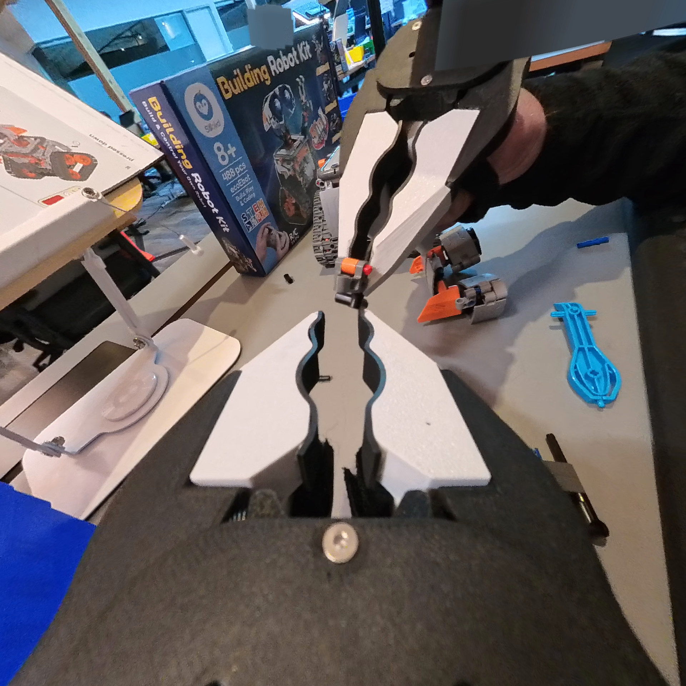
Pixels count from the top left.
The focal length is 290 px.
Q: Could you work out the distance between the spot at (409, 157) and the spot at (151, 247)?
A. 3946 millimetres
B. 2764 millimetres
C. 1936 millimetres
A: A
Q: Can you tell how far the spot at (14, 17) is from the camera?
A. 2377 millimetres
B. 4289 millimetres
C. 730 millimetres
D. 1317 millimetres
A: B
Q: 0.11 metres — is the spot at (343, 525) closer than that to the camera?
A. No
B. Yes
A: B
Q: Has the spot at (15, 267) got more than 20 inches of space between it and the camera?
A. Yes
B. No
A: B
